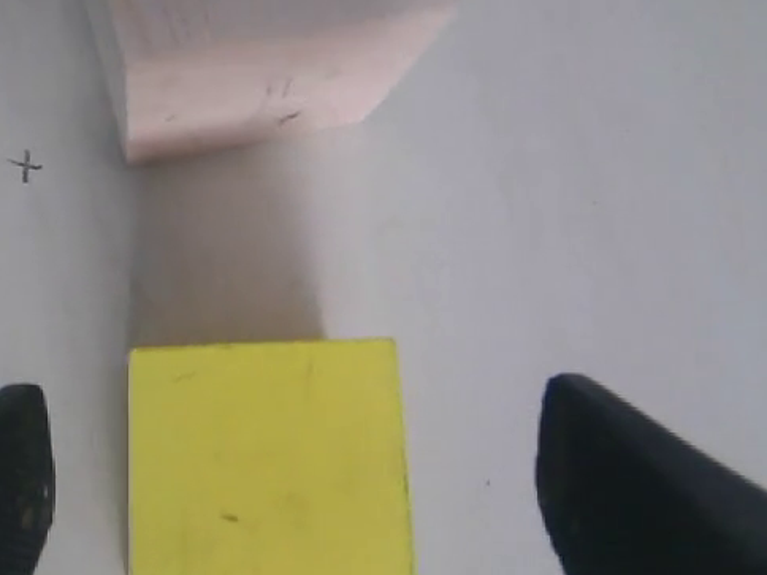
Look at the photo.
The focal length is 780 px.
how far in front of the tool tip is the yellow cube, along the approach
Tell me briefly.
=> Roughly 3.3 cm ahead of the tips.
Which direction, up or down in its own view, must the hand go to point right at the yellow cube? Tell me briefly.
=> Go down to aim at the yellow cube.
